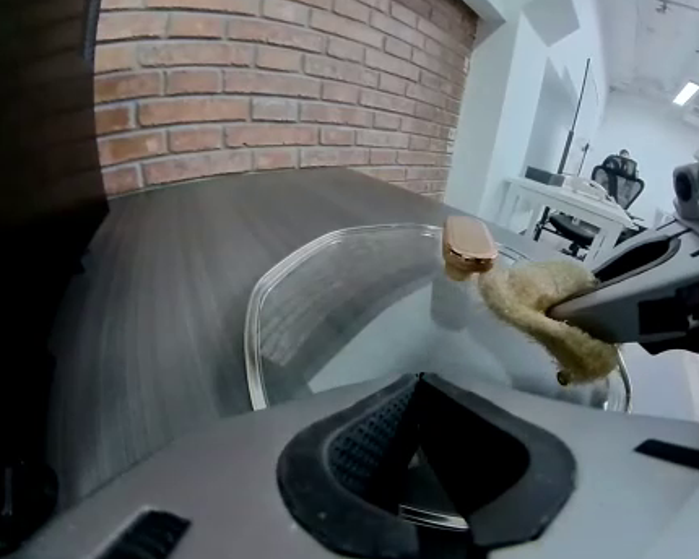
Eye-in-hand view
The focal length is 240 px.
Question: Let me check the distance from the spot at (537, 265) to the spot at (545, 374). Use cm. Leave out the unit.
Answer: 8

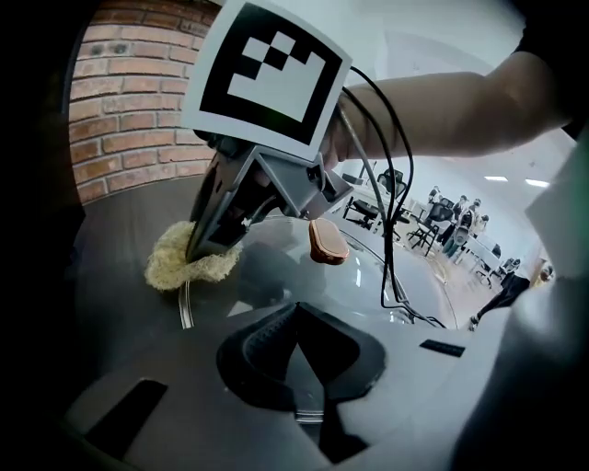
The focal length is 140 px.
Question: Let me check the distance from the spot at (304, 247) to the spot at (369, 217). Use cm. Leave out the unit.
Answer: 194

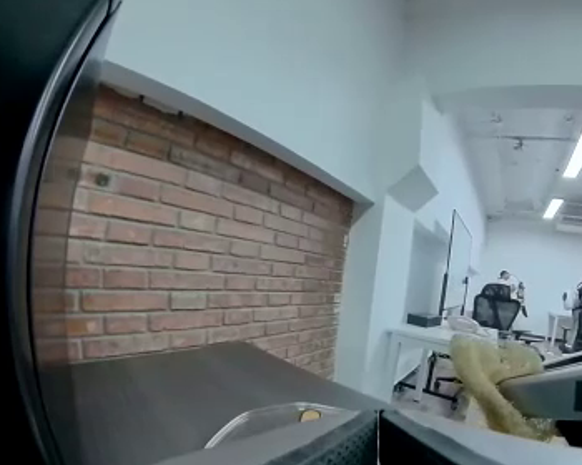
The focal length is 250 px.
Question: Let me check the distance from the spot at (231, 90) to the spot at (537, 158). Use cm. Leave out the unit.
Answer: 404

